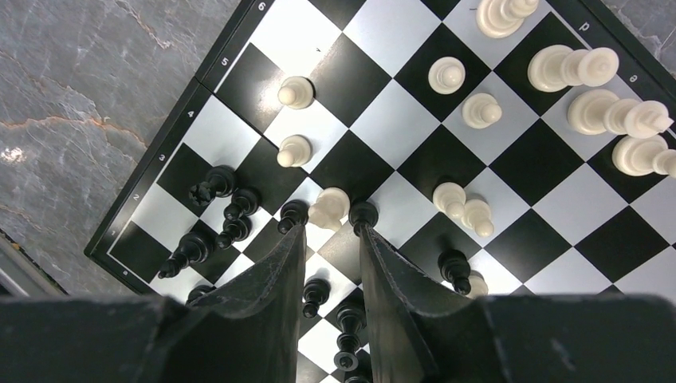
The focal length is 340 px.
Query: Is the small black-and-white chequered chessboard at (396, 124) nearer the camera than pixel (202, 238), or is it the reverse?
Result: The small black-and-white chequered chessboard at (396, 124)
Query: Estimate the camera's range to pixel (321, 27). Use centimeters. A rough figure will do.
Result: 16 centimeters
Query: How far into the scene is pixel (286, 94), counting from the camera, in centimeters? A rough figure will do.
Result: 16 centimeters
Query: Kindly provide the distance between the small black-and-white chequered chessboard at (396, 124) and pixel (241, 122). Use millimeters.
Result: 79 millimeters
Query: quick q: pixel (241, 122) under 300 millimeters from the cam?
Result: Yes
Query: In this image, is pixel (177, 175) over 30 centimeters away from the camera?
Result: No
